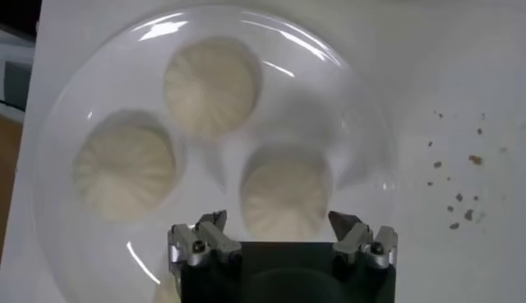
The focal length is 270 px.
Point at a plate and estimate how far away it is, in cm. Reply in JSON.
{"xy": [315, 112], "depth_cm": 25.8}
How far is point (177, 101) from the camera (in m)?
0.25
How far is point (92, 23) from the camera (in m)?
0.26
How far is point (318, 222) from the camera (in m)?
0.26
